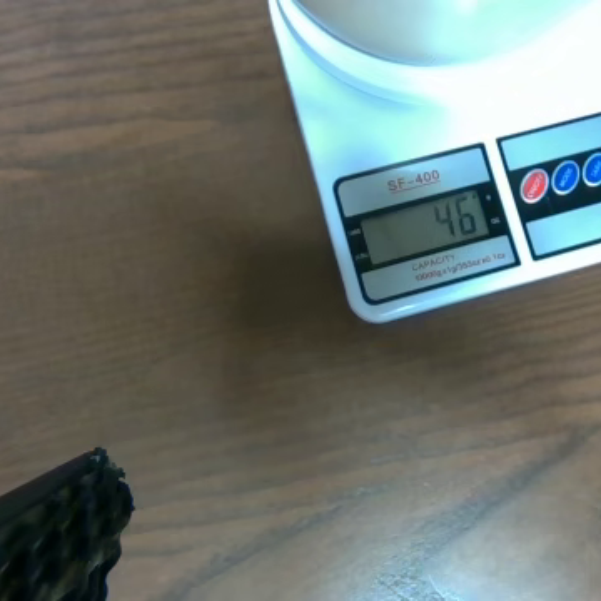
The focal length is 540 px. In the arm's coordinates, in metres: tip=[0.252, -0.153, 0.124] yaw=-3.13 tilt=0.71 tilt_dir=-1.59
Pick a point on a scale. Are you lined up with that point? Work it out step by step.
Scale: pixel (494, 176)
Spot straight below the gripper: (363, 464)
Error right in the picture ≈ 0.053 m
Error up in the picture ≈ 0.118 m
Picture right, in the arm's axes = (cos(yaw), sin(yaw)) = (cos(-3.13), sin(-3.13)) = (-1.000, -0.012)
Picture up, in the arm's axes = (-sin(yaw), cos(yaw)) = (0.012, -1.000)
Move = error right × picture right + error up × picture up = 0.053 × (-1.000, -0.012) + 0.118 × (0.012, -1.000) = (-0.052, -0.119) m
Goal = tip + move = (0.252, -0.153) + (-0.052, -0.119) = (0.200, -0.272) m
Distance to move = √((-0.052)² + (-0.119)²) = 0.130 m
Lined up (within 0.02 m)? 0.130 ≥ 0.02, so no
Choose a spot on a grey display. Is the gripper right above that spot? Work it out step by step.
Grey display: pixel (443, 222)
Spot straight below the gripper: (363, 464)
Error right in the picture ≈ 0.031 m
Error up in the picture ≈ 0.098 m
Picture right, in the arm's axes = (cos(yaw), sin(yaw)) = (cos(-3.13), sin(-3.13)) = (-1.000, -0.012)
Picture up, in the arm's axes = (-sin(yaw), cos(yaw)) = (0.012, -1.000)
Move = error right × picture right + error up × picture up = 0.031 × (-1.000, -0.012) + 0.098 × (0.012, -1.000) = (-0.030, -0.098) m
Goal = tip + move = (0.252, -0.153) + (-0.030, -0.098) = (0.222, -0.251) m
Distance to move = √((-0.030)² + (-0.098)²) = 0.102 m
Lined up (within 0.02 m)? 0.102 ≥ 0.02, so no
